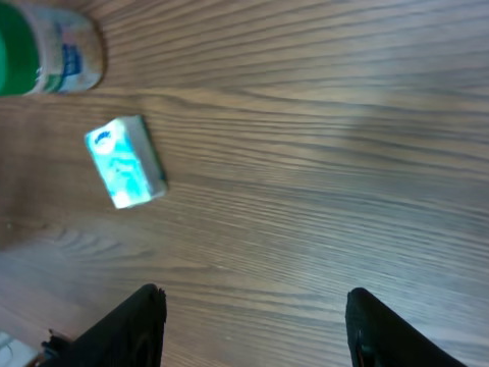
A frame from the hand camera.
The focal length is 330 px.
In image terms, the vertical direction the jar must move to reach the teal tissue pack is down.
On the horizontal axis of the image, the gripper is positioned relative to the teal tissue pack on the right.
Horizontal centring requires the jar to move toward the right.
